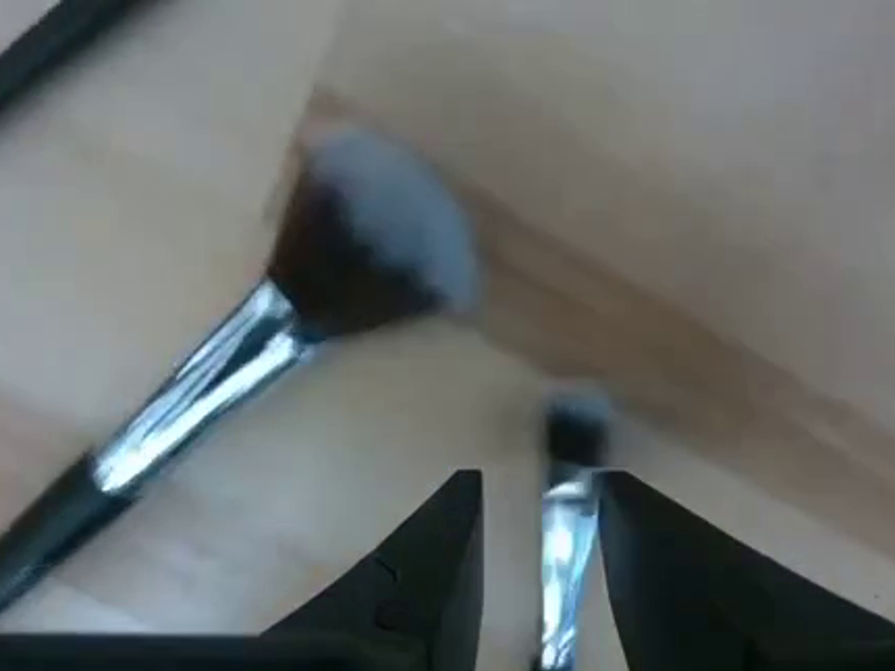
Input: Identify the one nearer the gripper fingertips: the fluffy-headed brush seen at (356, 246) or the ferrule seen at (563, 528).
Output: the ferrule
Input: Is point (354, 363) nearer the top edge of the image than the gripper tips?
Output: yes
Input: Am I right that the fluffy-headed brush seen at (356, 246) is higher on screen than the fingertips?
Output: yes
